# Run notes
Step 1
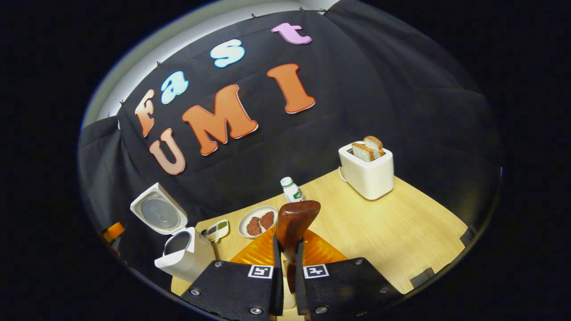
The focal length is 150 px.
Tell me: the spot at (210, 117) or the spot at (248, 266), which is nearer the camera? It's the spot at (248, 266).
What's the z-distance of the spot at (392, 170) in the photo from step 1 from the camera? Looks like 35.7 cm.
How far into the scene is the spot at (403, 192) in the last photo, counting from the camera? It's about 36.0 cm away.
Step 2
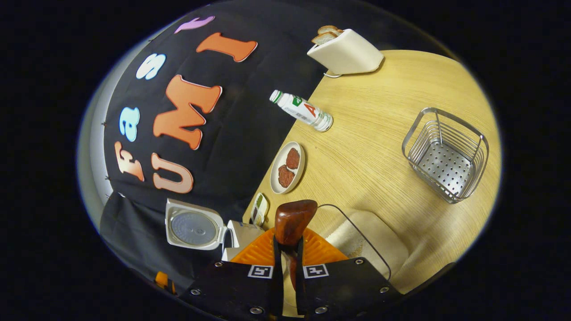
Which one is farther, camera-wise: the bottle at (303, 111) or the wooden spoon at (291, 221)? The bottle.
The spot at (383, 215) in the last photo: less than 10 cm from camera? no
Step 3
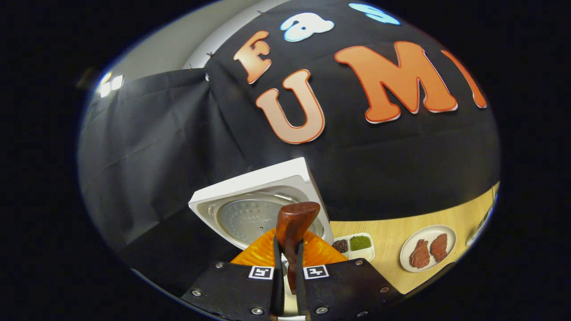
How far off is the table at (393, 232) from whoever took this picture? Depth: 33.0 cm.
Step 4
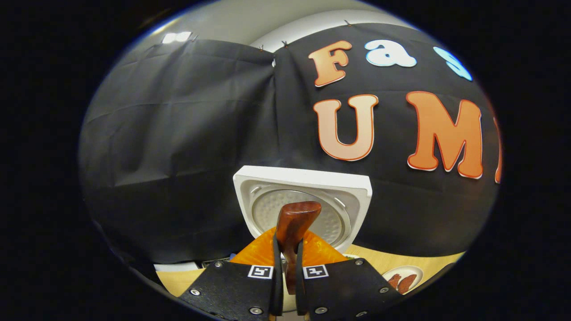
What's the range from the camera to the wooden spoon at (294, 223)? 9.2 cm or so.
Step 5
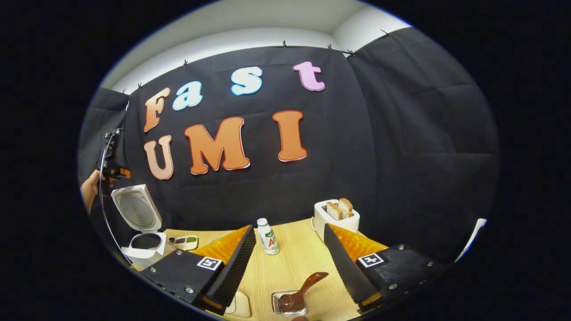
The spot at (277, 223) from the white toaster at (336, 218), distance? That's roughly 45.9 cm.
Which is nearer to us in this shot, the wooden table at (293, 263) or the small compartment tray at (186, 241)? The wooden table is the nearer one.
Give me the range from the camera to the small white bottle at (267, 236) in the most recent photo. Approximately 44.2 cm.
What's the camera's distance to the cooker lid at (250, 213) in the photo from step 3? Close to 19.7 cm.
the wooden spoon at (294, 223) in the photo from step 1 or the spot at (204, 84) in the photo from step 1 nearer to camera The wooden spoon at (294, 223) in the photo from step 1, I think.
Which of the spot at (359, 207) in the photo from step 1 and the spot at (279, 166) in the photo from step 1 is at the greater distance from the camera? The spot at (279, 166) in the photo from step 1 is the farther one.
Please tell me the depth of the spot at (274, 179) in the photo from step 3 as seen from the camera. Approximately 14.9 cm.
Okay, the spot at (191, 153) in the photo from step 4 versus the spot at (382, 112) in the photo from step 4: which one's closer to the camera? It's the spot at (382, 112) in the photo from step 4.
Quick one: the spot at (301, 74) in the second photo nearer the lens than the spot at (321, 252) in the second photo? no
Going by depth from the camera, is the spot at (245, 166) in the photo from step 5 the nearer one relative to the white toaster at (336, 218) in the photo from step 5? no
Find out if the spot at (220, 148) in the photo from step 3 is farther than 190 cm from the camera no
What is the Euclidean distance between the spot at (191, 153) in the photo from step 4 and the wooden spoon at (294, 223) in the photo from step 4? About 73.3 cm, straight-line.
